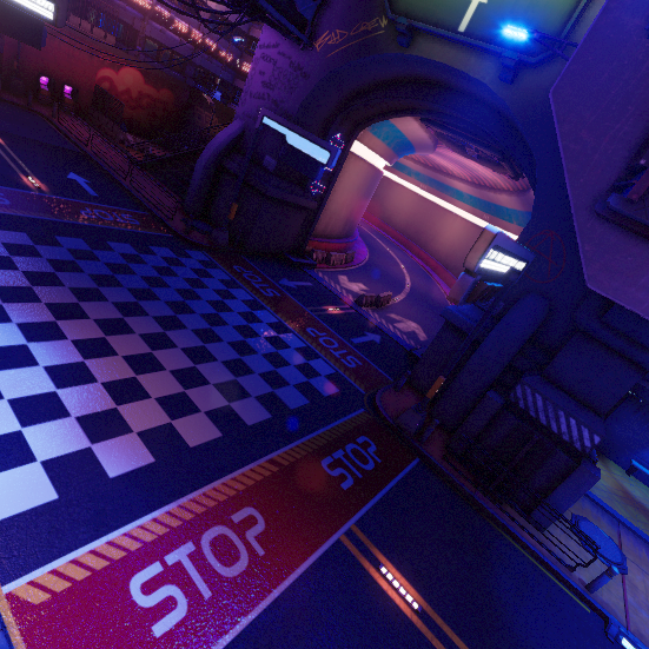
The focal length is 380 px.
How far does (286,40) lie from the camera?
2042 centimetres

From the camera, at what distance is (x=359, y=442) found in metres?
12.1

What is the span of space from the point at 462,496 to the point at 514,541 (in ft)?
6.22

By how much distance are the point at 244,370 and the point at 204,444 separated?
145 inches

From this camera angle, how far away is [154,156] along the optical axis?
29.2 meters

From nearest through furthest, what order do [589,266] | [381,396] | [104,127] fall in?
[589,266] < [381,396] < [104,127]

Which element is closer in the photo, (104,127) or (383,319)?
(383,319)

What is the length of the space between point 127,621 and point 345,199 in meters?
27.6

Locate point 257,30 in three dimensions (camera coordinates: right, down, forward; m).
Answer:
(-6.55, -29.04, 38.77)

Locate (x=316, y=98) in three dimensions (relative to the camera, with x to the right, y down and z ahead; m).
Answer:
(-0.39, -11.82, 20.28)

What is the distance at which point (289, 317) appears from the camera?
17.9 metres

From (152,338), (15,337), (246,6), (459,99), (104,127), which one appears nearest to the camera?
(15,337)

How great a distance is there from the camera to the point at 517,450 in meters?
12.2

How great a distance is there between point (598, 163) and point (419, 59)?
1104 cm

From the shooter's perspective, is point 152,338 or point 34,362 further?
point 152,338

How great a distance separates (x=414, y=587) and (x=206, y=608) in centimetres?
469

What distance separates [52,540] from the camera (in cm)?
632

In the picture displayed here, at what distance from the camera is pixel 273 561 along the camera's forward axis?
755 centimetres

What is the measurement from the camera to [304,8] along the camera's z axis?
18125 millimetres

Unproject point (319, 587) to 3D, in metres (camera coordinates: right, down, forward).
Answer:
(-0.09, 5.35, 7.47)

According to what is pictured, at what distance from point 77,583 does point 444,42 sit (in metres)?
20.3

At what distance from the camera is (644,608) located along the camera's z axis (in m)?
10.8

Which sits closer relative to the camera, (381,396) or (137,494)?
(137,494)
